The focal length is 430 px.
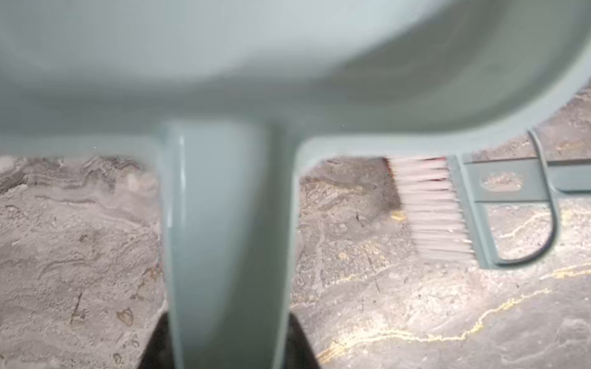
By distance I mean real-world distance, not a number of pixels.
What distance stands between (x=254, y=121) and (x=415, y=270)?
33.2 cm

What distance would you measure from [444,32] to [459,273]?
0.329 metres

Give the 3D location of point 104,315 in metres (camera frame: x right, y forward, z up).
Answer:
(-0.171, 0.383, -0.106)

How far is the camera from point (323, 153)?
0.222 ft

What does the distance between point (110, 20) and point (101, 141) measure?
0.024 meters

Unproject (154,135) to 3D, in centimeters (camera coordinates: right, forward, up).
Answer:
(-2.3, 6.5, 0.7)

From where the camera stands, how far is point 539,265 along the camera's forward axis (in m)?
0.376

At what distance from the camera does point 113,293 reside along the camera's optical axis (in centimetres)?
38.1

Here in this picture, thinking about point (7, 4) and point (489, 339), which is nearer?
point (7, 4)

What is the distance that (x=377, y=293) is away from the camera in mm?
379

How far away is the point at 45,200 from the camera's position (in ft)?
1.225

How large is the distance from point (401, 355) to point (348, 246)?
87 millimetres

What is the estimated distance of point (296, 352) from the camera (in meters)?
0.079

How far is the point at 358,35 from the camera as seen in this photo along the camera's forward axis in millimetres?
75

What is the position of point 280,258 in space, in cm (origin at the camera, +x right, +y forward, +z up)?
(-0.3, 7.6, -1.1)

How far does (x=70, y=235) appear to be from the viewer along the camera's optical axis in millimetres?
376

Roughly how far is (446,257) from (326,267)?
0.097 m

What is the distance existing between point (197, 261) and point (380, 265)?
31.7 centimetres

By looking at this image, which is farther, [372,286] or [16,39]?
[372,286]

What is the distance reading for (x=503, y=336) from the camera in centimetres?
38.2
